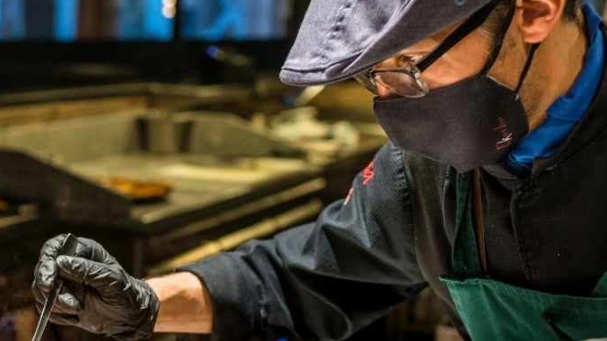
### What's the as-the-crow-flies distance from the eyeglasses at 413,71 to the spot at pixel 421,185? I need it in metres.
0.21 metres

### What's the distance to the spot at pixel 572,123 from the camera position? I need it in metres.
1.33 metres

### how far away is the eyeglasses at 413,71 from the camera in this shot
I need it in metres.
1.29 metres

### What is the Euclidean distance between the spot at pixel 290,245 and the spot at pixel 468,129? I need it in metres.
0.31 metres

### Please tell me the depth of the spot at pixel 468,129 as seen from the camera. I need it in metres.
1.31 metres

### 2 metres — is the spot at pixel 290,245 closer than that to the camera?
yes

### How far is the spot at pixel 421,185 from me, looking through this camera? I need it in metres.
1.47 metres

